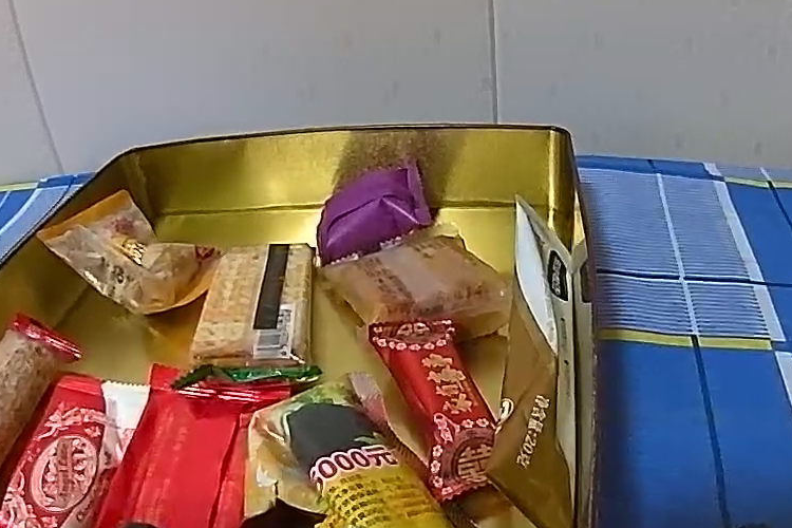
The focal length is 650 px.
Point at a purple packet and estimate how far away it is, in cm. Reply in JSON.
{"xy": [382, 207], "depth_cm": 31.2}
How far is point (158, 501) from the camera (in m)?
0.196
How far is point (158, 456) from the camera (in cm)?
21.1
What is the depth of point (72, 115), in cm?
46.2
